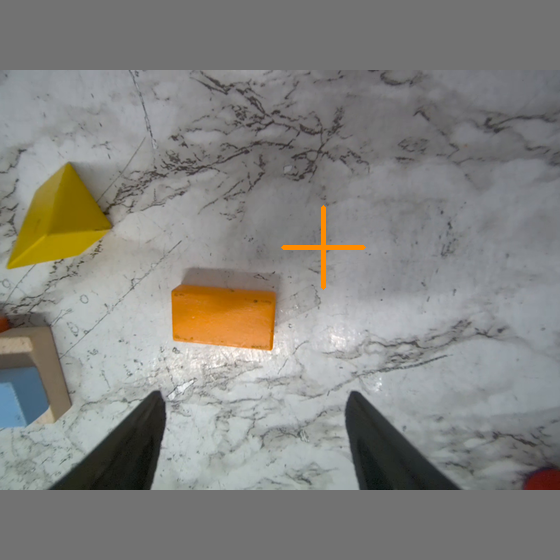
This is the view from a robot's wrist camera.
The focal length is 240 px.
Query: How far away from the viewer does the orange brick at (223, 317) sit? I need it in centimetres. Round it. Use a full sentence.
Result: Seen from the camera, the orange brick at (223, 317) lies at a depth of 13 cm.
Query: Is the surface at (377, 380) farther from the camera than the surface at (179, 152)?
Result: yes
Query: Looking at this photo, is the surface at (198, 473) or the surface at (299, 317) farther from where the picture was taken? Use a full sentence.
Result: Ranking the surface at (198, 473) and the surface at (299, 317) by depth, the farther comes out as the surface at (198, 473).
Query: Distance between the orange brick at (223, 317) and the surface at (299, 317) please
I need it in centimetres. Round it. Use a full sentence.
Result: In the real scene, the orange brick at (223, 317) and the surface at (299, 317) are separated by 5 cm, point to point.
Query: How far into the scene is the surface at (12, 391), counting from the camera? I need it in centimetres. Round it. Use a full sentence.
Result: From where the picture was taken, the surface at (12, 391) is about 12 cm away.
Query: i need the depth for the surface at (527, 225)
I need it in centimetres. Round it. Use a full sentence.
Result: The z-distance from the camera to the surface at (527, 225) is 13 cm.
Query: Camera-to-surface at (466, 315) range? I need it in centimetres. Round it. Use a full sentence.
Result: From the lens, the surface at (466, 315) is about 14 cm away.
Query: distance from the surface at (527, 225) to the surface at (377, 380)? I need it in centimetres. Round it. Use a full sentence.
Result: The estimated distance from the surface at (377, 380) to the surface at (527, 225) is 11 cm.
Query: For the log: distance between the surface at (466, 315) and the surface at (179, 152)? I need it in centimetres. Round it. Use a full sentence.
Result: The segment joining the surface at (466, 315) and the surface at (179, 152) has a length of 18 cm.
